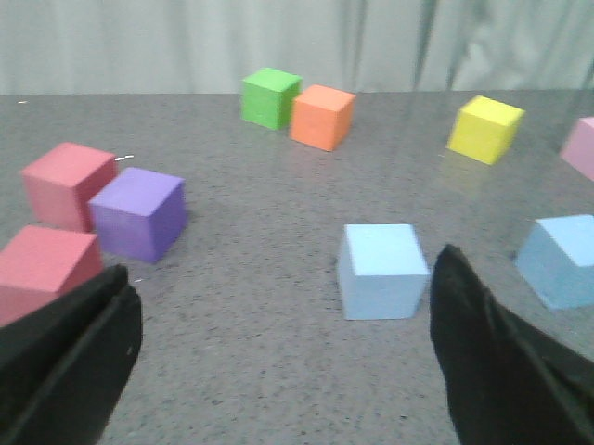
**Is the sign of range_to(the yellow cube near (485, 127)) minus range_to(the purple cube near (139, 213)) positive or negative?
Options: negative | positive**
positive

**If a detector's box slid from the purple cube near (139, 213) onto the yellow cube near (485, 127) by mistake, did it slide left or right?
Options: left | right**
right

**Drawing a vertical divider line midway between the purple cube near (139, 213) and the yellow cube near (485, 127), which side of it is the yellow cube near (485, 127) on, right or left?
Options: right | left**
right

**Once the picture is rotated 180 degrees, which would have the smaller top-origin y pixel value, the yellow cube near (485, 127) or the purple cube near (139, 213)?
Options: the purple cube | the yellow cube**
the purple cube

